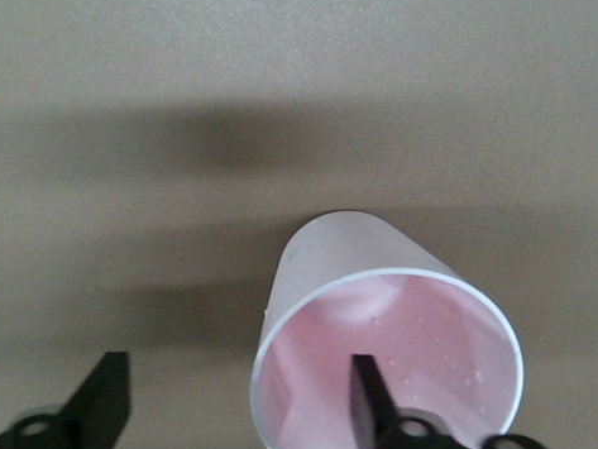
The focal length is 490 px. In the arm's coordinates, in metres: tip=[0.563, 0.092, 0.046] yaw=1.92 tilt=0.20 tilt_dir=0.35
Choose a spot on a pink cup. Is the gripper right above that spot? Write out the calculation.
Pink cup: pixel (462, 344)
Spot straight below the gripper: (246, 298)
Gap right in the picture ≈ 0.073 m
Gap up in the picture ≈ 0.010 m (measured parallel to the ground, though from here the point appears below the landing spot)
Picture right, in the arm's axes = (cos(yaw), sin(yaw)) = (cos(1.92), sin(1.92)) = (-0.342, 0.940)
Picture up, in the arm's axes = (-sin(yaw), cos(yaw)) = (-0.940, -0.342)
Move = gap right * picture right + gap up * picture up = 0.073 * (-0.342, 0.940) + 0.010 * (-0.940, -0.342) = (-0.034, 0.065) m
Target = tip + move = (0.563, 0.092) + (-0.034, 0.065) = (0.529, 0.157) m
Distance to move = sqrt((-0.034)^2 + 0.065^2) = 0.073 m
Lined up (within 0.02 m)? 0.073 >= 0.02, so no
